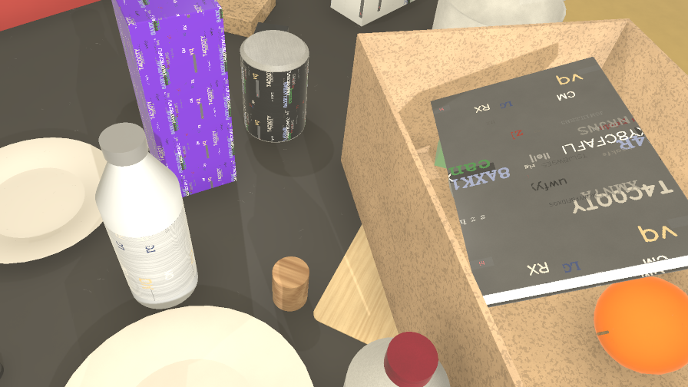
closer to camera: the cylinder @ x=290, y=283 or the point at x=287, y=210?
The cylinder @ x=290, y=283
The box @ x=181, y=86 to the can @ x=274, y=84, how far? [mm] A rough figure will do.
122 mm
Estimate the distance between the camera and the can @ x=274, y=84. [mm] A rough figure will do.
568 mm
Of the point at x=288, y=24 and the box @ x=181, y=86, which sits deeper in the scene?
The point at x=288, y=24
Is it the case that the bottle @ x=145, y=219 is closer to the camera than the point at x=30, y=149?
Yes
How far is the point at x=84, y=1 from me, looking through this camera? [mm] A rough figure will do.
782 mm
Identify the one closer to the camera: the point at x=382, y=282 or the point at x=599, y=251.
The point at x=599, y=251
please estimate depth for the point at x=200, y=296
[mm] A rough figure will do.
497 mm
